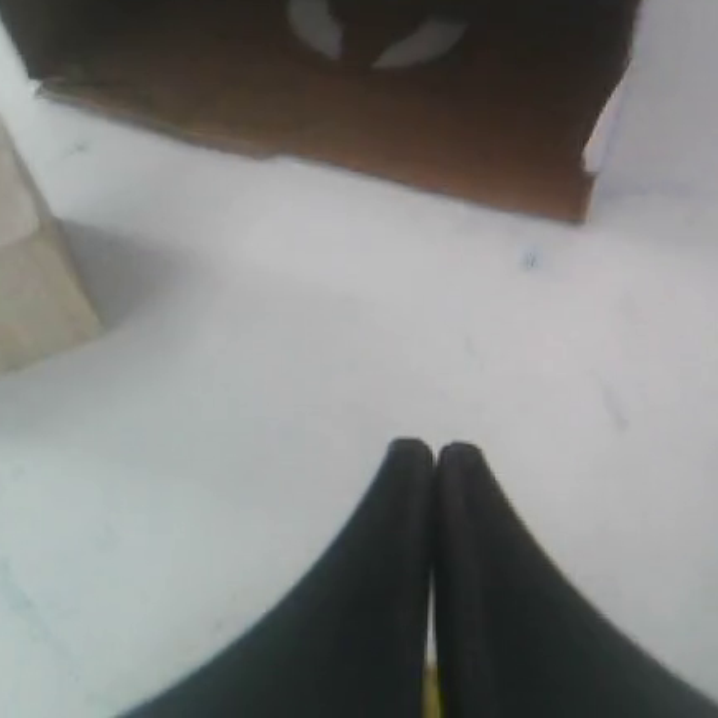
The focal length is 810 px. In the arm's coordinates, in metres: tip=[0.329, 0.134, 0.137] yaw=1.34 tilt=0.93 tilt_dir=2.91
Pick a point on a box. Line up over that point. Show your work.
Box: at (446, 58)
Spot straight below the gripper: (418, 655)
Offset right in the picture: about 0.009 m
Offset up in the picture: about 0.247 m
Picture right, in the arm's axes = (cos(yaw), sin(yaw)) = (cos(1.34), sin(1.34)) = (0.229, 0.973)
Picture up, in the arm's axes = (-sin(yaw), cos(yaw)) = (-0.973, 0.229)
Move = offset right * picture right + offset up * picture up = 0.009 * (0.229, 0.973) + 0.247 * (-0.973, 0.229) = (-0.238, 0.065) m
Target = tip + move = (0.329, 0.134) + (-0.238, 0.065) = (0.091, 0.199) m
Distance to move = sqrt((-0.238)^2 + 0.065^2) = 0.247 m
Lined up before moving (within 0.02 m)? 0.247 >= 0.02, so no
